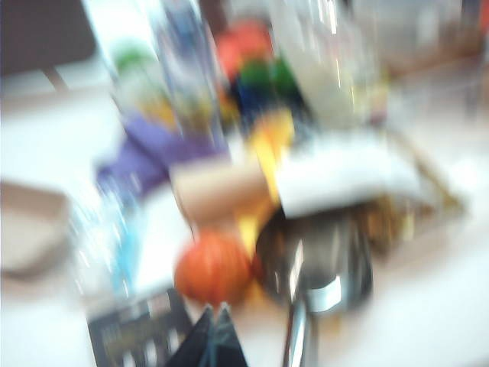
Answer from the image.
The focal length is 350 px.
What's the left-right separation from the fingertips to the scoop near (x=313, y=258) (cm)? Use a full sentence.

With respect to the gripper tips, the lateral displacement of the scoop near (x=313, y=258) is 7.0 cm to the right.

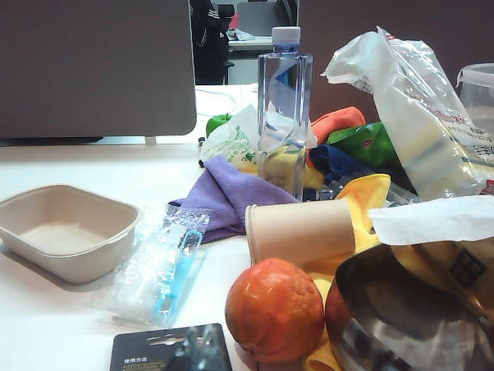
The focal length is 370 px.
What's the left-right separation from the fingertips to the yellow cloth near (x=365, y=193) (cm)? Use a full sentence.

With respect to the gripper tips, the lateral displacement of the yellow cloth near (x=365, y=193) is 15.1 cm to the right.

